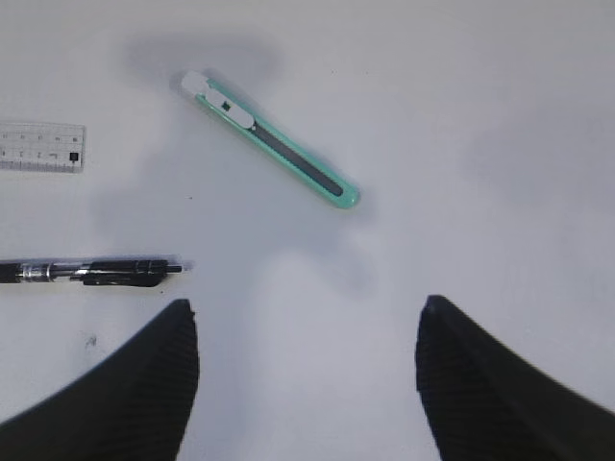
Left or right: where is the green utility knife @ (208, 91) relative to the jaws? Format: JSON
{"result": "left"}
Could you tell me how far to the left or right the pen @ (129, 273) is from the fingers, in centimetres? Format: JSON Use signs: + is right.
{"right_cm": -10.0}
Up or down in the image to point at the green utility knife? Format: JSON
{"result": "up"}
